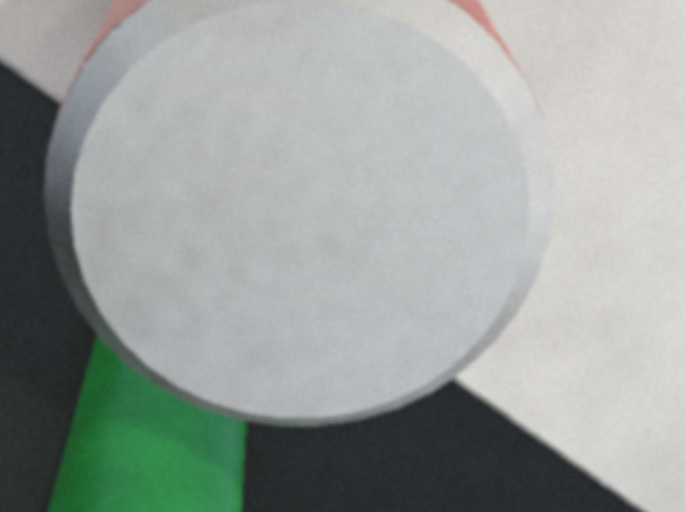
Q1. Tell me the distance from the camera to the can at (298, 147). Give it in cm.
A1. 14.2

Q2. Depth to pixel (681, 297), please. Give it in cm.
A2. 29.5

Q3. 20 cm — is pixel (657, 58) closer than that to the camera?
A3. No

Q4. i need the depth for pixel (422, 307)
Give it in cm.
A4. 15.3

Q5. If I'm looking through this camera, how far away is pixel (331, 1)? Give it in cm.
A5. 13.4

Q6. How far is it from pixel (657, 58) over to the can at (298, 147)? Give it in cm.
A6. 15.0

